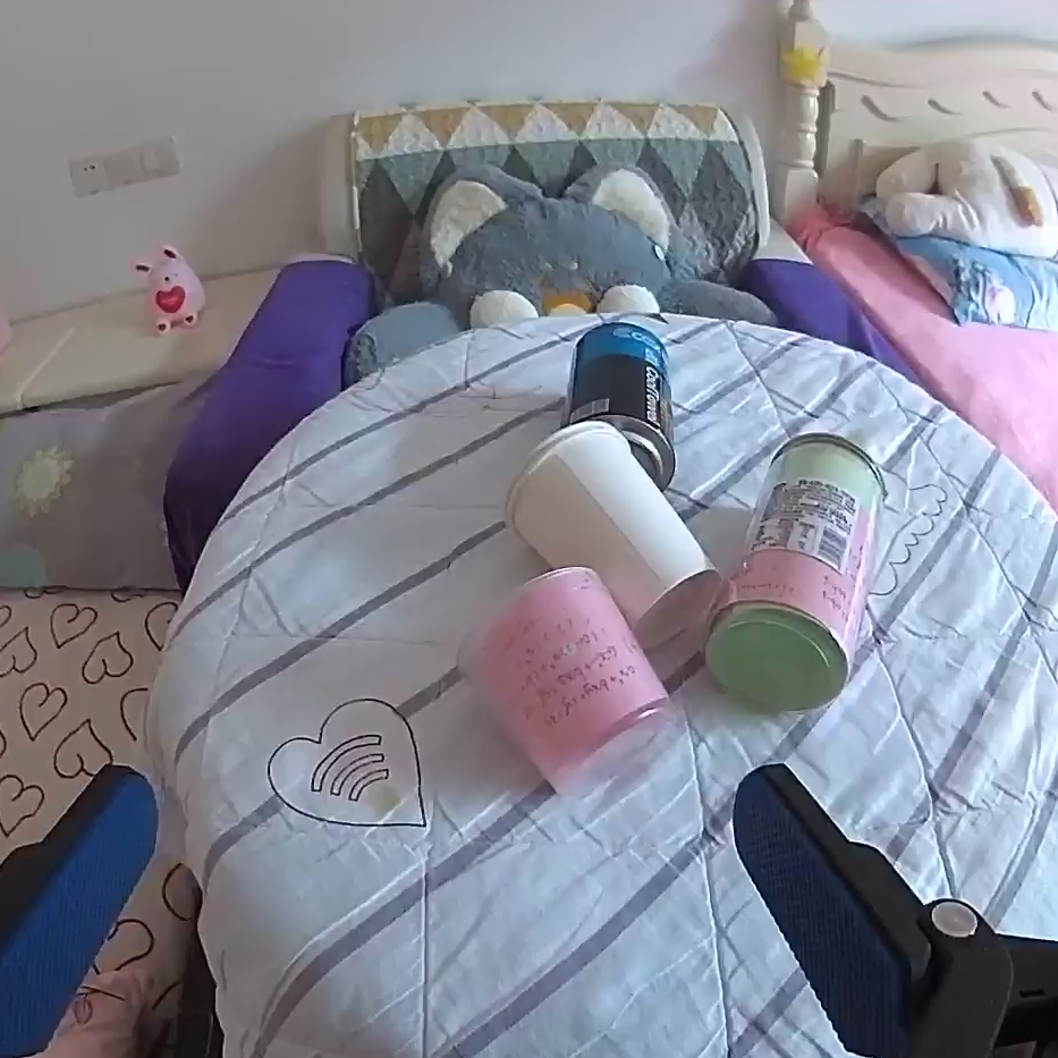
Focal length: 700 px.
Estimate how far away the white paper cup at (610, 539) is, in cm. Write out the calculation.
Actual size ≈ 10.6 cm
Endpoints: (540, 446), (679, 632)
Size in the image = √((679 - 540)² + (632 - 446)²) = 232 px
Depth = focal length × actual size / size in the image = 700 × 10.6 / 232 = 32.0 cm
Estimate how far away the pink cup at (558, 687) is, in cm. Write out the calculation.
Actual size ≈ 6.0 cm
Endpoints: (500, 724), (635, 640)
Size in the image = √((635 - 500)² + (724 - 640)²) = 159 px
Depth = focal length × actual size / size in the image = 700 × 6.0 / 159 = 26.4 cm
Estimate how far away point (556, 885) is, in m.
0.241
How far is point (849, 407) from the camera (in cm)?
42.9
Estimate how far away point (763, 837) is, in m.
0.098
